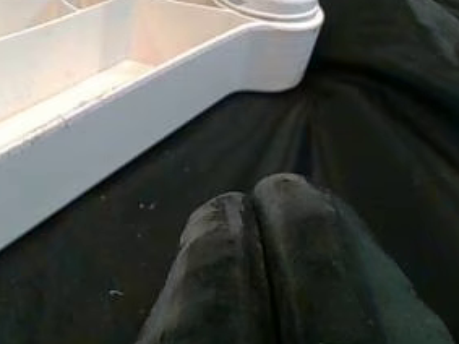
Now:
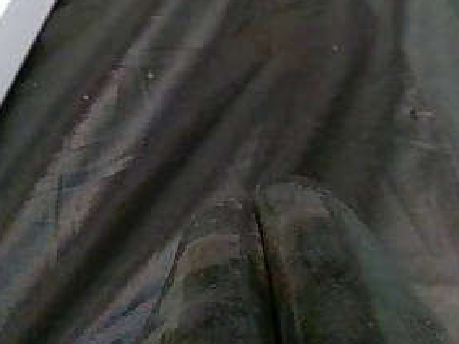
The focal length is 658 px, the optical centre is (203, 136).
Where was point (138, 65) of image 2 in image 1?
hidden
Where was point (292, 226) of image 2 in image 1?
on the gripper
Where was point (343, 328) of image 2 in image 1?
on the gripper
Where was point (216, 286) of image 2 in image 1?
on the gripper
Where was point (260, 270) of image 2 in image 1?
on the gripper
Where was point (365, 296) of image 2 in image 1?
on the gripper
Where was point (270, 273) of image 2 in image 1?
on the gripper
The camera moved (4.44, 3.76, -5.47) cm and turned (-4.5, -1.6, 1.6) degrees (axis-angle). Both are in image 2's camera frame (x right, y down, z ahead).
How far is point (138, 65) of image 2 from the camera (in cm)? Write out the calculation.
Match in image 1: hidden, so can't triangulate
Estimated depth ≈ 22.4 cm
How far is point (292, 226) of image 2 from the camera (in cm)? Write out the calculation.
Match in image 1: it moves with the camera, so can't triangulate
Estimated depth ≈ 7.7 cm
